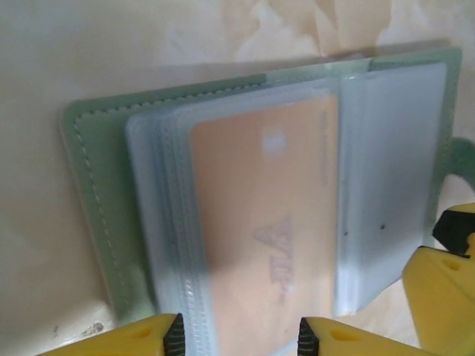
Q: how much do i slide the jaws over and up or down so they're lined up on the tan credit card @ x=265, y=164
(Unit: cm)
A: Right: 0.7 centimeters / up: 3.3 centimeters
Q: Report the distance the tan credit card @ x=265, y=164 lies ahead of the fingertips along the gripper's heading. (Unit: cm)
A: 3.4 centimeters
